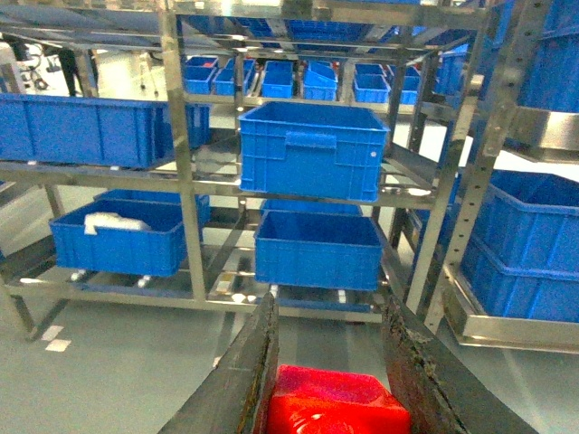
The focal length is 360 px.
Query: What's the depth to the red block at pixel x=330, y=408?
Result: 7.6 centimetres, roughly.
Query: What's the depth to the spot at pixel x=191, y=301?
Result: 114.6 centimetres, roughly.
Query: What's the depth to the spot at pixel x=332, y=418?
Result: 7.4 centimetres, roughly.
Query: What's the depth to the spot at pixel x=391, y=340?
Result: 8.8 centimetres, roughly.
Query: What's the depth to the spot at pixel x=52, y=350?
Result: 128.0 centimetres, roughly.
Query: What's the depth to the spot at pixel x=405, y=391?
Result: 8.0 centimetres, roughly.
